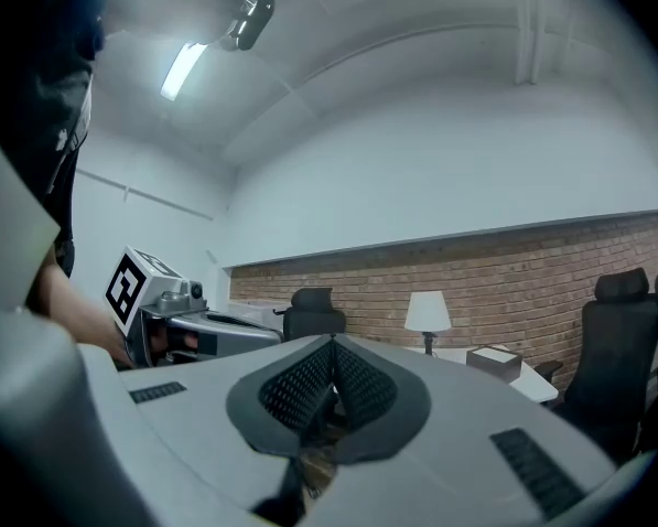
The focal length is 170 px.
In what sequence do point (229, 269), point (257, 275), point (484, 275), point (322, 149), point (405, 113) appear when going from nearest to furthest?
point (484, 275) → point (405, 113) → point (322, 149) → point (257, 275) → point (229, 269)

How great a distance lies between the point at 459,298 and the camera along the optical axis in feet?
2.795

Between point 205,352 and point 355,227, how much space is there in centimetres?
112.4

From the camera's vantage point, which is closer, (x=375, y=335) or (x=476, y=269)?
(x=476, y=269)

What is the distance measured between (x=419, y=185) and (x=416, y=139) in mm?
430

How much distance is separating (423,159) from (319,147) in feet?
3.474

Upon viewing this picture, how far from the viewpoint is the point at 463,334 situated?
2.628ft

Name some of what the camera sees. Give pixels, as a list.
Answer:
- container [495,362]

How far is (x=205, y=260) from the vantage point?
6.813 feet

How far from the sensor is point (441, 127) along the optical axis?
0.882 meters

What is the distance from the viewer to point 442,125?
876 millimetres

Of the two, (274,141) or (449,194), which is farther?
(274,141)

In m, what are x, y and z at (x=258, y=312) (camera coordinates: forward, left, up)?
(1.258, 0.561, -0.393)

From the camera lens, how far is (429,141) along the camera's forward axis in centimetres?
92.8

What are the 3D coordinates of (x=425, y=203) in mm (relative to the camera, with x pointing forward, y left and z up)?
(911, -602, 371)

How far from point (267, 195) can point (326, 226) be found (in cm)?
102.0

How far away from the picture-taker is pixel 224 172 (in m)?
2.308

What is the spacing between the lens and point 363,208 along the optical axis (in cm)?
113.8
